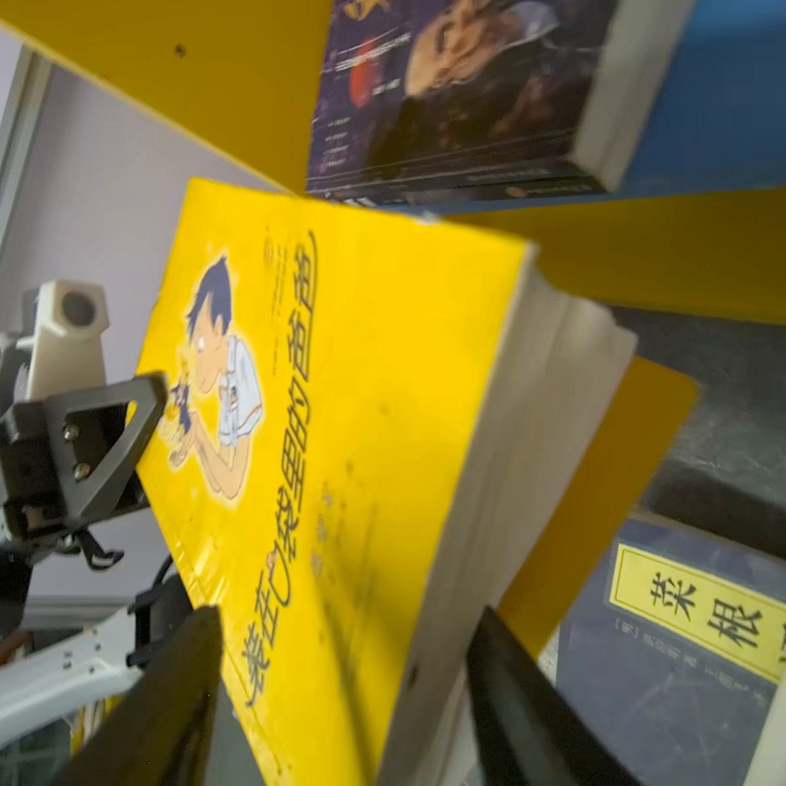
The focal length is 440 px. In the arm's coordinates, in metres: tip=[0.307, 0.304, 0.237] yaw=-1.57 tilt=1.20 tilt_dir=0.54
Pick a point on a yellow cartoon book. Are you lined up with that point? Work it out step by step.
Yellow cartoon book: at (393, 386)
Where the gripper would land if lowered vertically: (678, 616)
Offset right in the picture ≈ 0.031 m (measured in the arm's xy plane; from this camera angle, the point appears left of the landing spot)
Offset up in the picture ≈ 0.040 m
Picture right, in the arm's axes = (cos(yaw), sin(yaw)) = (cos(-1.57), sin(-1.57)) = (0.001, -1.000)
Picture up, in the arm's axes = (-sin(yaw), cos(yaw)) = (1.000, 0.001)
Move = offset right × picture right + offset up × picture up = 0.031 × (0.001, -1.000) + 0.040 × (1.000, 0.001) = (0.040, -0.031) m
Target = tip + move = (0.307, 0.304) + (0.040, -0.031) = (0.347, 0.273) m
Distance to move = √(0.040² + (-0.031)²) = 0.051 m
Lined up (within 0.02 m)? 0.051 ≥ 0.02, so no
